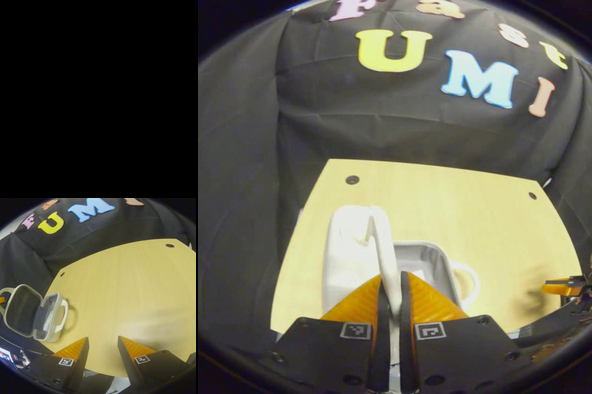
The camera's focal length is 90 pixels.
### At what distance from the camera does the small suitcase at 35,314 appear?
approx. 416mm

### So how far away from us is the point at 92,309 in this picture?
approx. 328mm

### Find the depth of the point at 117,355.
approx. 181mm

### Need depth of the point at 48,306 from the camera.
approx. 489mm

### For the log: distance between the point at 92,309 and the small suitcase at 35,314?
approx. 373mm

